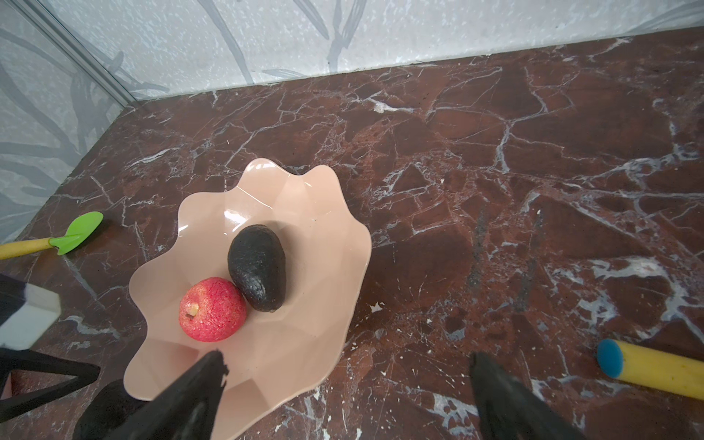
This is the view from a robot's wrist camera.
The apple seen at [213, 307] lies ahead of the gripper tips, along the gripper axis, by 4 inches.
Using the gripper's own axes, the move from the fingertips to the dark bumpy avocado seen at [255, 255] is 3 inches left, 2 inches down and 6 inches forward.
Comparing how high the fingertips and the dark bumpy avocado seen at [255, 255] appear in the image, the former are lower.
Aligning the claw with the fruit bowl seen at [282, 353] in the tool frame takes 2 inches left and 5 inches down.
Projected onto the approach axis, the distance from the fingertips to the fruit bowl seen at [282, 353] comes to 4 inches.
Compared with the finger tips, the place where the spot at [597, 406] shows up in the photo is lower.
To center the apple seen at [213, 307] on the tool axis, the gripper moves 5 inches left and 3 inches down.
